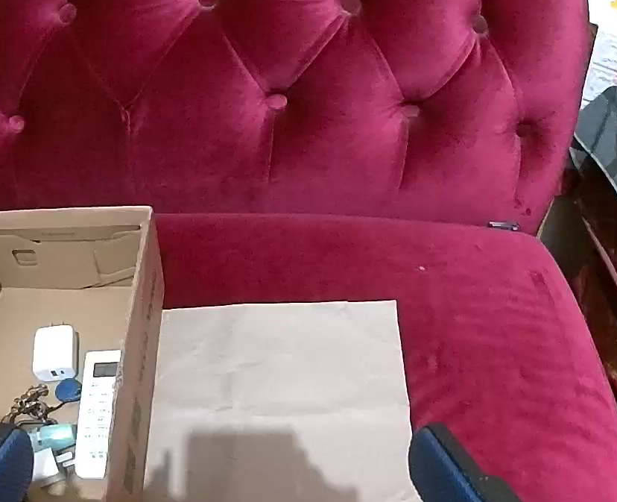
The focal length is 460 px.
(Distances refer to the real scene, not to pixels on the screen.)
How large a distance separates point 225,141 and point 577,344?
526 millimetres

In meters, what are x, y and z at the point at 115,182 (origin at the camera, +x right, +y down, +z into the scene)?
(-0.260, -0.098, 0.583)

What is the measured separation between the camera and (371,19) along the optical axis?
0.522 meters

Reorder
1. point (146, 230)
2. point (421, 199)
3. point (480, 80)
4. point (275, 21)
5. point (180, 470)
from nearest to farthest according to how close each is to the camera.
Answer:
point (180, 470) < point (146, 230) < point (275, 21) < point (480, 80) < point (421, 199)

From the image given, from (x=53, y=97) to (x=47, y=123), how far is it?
0.129ft

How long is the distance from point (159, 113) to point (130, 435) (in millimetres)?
393

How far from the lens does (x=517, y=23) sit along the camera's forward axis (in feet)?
1.714

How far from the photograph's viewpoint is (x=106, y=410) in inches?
14.23

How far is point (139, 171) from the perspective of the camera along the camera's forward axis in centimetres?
57.8

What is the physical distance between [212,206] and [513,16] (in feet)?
1.643

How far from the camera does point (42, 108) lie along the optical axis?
0.517 meters

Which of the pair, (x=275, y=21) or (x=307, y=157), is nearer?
(x=275, y=21)

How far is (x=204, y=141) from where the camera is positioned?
56.6 cm

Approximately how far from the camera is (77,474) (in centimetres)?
31.6

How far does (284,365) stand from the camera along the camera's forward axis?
0.445 meters

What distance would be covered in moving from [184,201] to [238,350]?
253mm

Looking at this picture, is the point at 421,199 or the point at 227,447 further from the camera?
the point at 421,199

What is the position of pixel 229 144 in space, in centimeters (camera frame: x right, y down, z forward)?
(-9.7, -13.8, 57.2)

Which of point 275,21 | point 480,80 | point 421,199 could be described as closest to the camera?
point 275,21

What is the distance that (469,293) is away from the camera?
54.8 centimetres

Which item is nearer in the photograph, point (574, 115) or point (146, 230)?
point (146, 230)

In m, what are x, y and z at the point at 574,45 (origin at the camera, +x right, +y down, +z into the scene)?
(0.392, -0.295, 0.531)

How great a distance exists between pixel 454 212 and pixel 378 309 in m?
0.245
